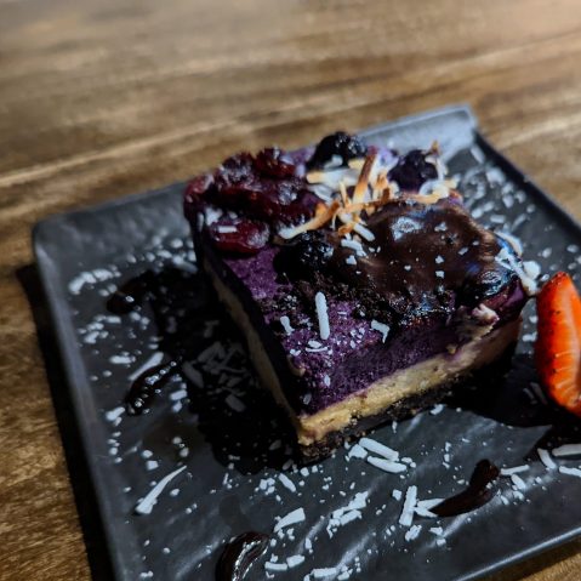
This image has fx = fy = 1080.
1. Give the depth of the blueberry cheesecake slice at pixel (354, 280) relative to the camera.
303 millimeters.
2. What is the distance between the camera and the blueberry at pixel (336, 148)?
344 millimeters.
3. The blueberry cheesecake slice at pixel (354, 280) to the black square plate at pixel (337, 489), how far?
59 millimeters.
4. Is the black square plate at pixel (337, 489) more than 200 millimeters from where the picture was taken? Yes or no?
Yes.
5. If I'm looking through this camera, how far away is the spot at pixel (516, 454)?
313 millimeters.
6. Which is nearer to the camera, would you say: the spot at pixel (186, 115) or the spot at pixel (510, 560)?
The spot at pixel (510, 560).
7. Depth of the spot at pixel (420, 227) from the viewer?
317 millimeters.
